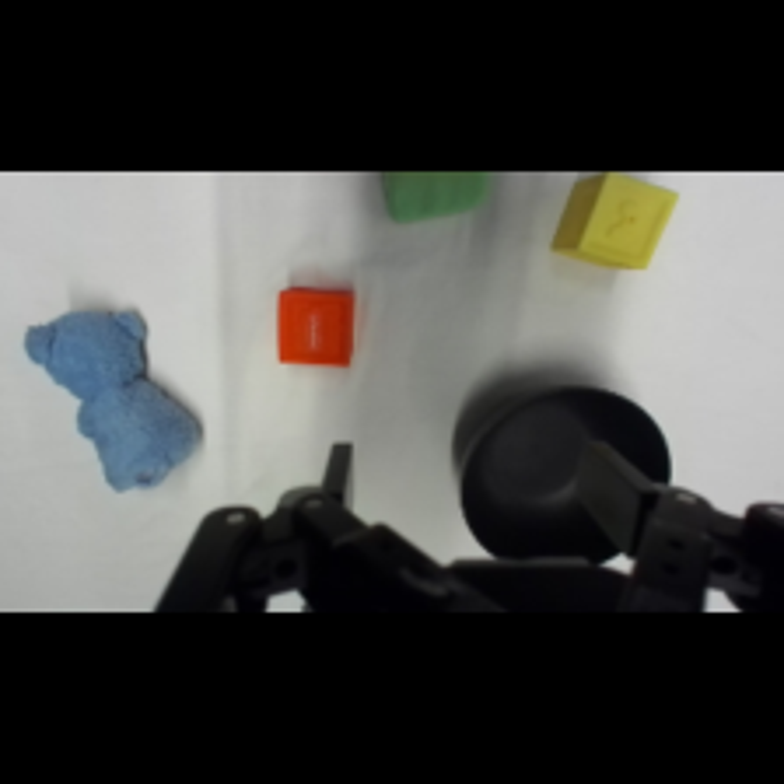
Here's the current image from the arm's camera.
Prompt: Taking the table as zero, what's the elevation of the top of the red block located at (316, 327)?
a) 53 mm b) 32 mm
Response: a

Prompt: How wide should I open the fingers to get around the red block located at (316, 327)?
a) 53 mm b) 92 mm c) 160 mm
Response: a

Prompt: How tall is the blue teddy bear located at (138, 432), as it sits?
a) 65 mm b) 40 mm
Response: a

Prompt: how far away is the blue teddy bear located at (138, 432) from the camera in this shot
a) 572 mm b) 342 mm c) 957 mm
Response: b

